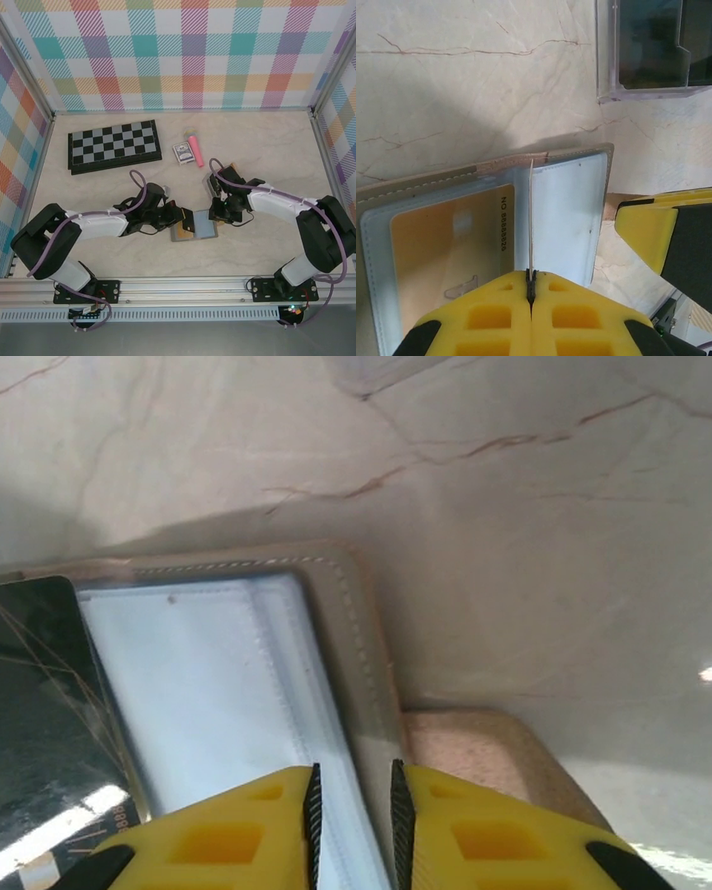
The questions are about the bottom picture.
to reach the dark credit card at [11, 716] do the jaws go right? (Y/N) N
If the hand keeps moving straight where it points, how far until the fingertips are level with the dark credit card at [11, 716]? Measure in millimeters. Close to 24mm.
